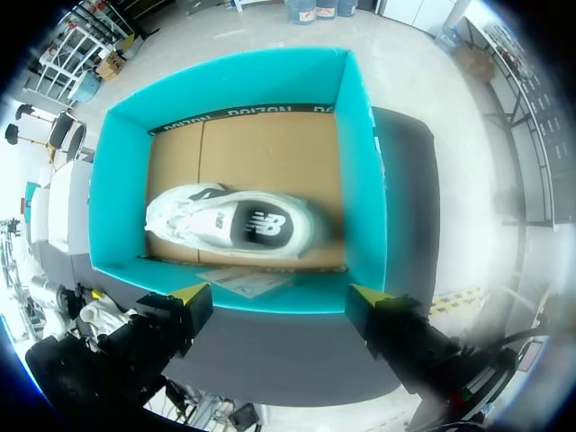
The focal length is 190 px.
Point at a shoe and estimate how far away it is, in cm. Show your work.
Location: (248, 224)
Edges: (229, 256), (239, 191)
Apparent size = sqrt((239 - 229)**2 + (256 - 191)**2) = 66 px
Actual size ~ 8.3 cm
Distance from the camera = focal length * actual size / apparent size = 190 * 8.3 / 66 = 23.9 cm
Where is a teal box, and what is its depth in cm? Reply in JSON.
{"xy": [310, 76], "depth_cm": 20.5}
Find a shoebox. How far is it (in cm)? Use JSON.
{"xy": [276, 121], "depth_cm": 30.5}
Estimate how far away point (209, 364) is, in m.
0.323
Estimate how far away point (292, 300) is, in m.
0.174
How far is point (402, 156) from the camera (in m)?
0.287
